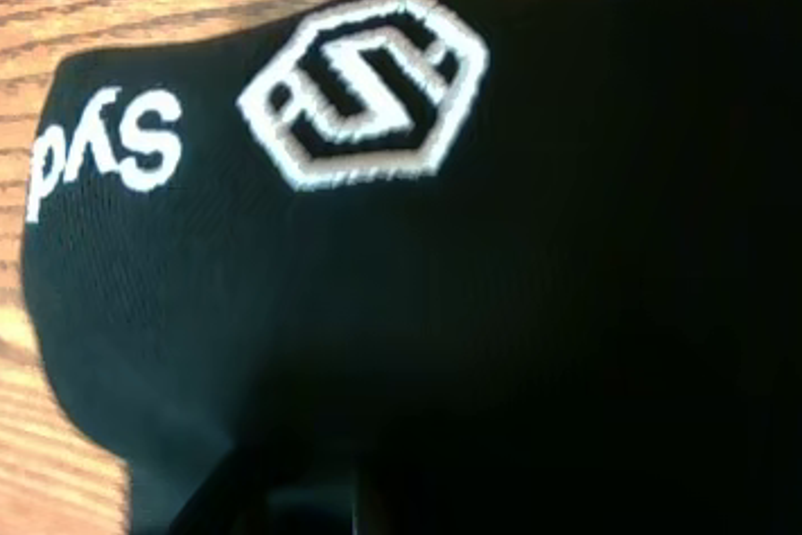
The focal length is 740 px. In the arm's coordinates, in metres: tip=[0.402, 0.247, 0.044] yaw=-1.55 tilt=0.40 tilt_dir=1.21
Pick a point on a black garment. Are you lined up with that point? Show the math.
Black garment: pixel (654, 337)
Where the gripper would land: (408, 328)
Offset right in the image ≈ 0.041 m
Offset up in the image ≈ 0.015 m
Image right, in the arm's axes = (cos(yaw), sin(yaw)) = (cos(-1.55), sin(-1.55)) = (0.021, -1.000)
Image up, in the arm's axes = (-sin(yaw), cos(yaw)) = (1.000, 0.021)
Move = offset right × image right + offset up × image up = 0.041 × (0.021, -1.000) + 0.015 × (1.000, 0.021) = (0.016, -0.041) m
Goal = tip + move = (0.402, 0.247) + (0.016, -0.041) = (0.418, 0.206) m
Length of the move = √(0.016² + (-0.041)²) = 0.044 m
Lined up (within 0.02 m)? 0.044 ≥ 0.02, so no
